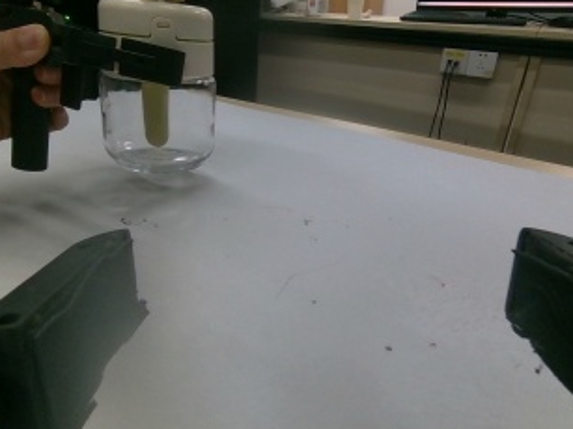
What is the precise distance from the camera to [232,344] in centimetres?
19.1

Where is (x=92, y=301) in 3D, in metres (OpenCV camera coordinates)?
(-0.035, 0.015, 0.072)

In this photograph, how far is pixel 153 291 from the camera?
0.22m

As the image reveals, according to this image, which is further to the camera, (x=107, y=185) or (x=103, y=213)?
(x=107, y=185)

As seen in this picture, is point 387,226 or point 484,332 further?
point 387,226

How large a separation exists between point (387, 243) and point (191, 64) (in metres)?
0.19

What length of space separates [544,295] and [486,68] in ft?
4.81

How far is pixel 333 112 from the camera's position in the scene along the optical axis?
66.33 inches

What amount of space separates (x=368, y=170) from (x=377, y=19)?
132.0 cm

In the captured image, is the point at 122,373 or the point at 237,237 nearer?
the point at 122,373

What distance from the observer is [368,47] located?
149.9cm

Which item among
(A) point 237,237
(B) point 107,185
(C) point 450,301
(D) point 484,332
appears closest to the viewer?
(D) point 484,332

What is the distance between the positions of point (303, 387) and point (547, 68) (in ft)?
4.75

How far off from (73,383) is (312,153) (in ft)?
1.21

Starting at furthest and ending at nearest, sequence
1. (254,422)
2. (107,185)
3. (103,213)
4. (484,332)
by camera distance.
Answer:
1. (107,185)
2. (103,213)
3. (484,332)
4. (254,422)

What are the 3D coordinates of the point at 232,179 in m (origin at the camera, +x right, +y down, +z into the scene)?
(-0.048, -0.030, 0.358)

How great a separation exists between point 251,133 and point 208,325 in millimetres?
312

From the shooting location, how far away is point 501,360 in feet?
0.60

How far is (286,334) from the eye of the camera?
197 mm

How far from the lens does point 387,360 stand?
0.602ft

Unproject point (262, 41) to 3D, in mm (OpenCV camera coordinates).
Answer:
(-103, -732, 1722)

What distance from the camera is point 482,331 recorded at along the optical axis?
201mm

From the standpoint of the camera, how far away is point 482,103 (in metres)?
1.39
